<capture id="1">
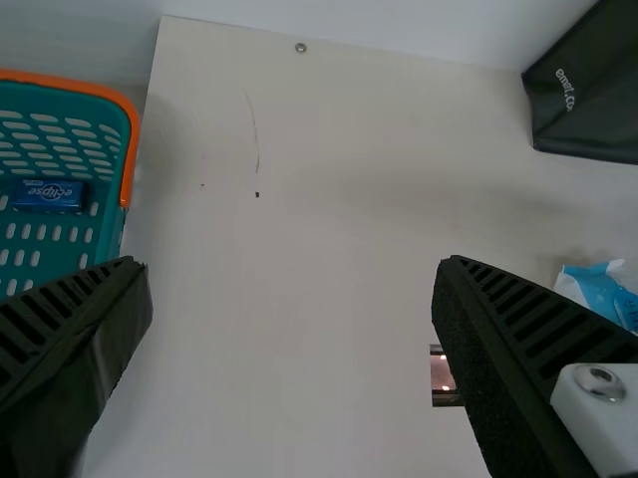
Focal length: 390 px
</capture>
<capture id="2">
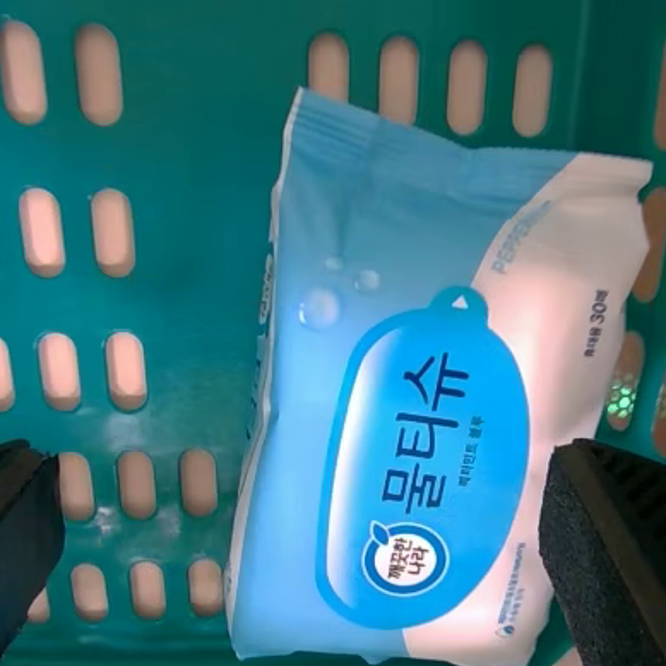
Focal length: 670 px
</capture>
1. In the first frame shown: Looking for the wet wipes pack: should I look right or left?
left
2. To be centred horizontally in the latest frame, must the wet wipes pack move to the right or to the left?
left
